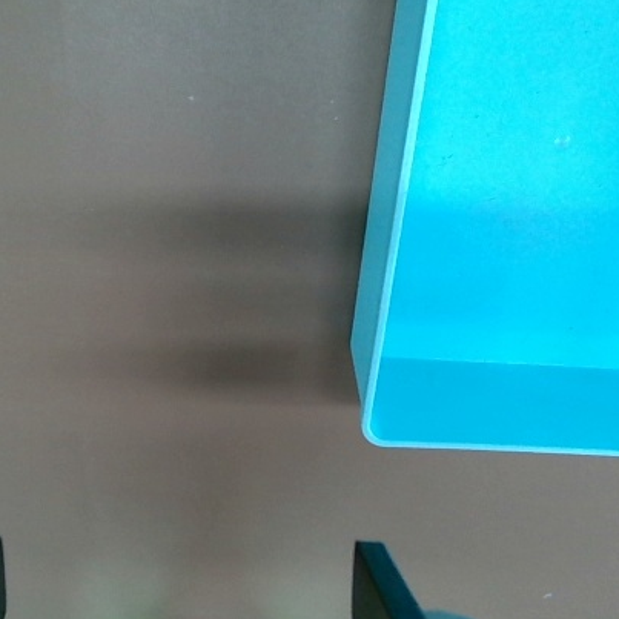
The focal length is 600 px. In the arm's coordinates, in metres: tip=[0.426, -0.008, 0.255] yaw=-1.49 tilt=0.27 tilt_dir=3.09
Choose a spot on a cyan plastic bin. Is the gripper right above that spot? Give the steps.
Cyan plastic bin: at (535, 298)
Spot straight below the gripper: (216, 286)
Error right in the image ≈ 0.216 m
Error up in the image ≈ -0.007 m
Image right, in the arm's axes = (cos(yaw), sin(yaw)) = (cos(-1.49), sin(-1.49)) = (0.081, -0.997)
Image up, in the arm's axes = (-sin(yaw), cos(yaw)) = (0.997, 0.081)
Move = error right · image right + error up · image up = 0.216 · (0.081, -0.997) + (-0.007) · (0.997, 0.081) = (0.011, -0.216) m
Target = tip + move = (0.426, -0.008) + (0.011, -0.216) = (0.437, -0.224) m
Distance to move = √(0.011² + (-0.216)²) = 0.216 m
Lined up (within 0.02 m)? 0.216 ≥ 0.02, so no
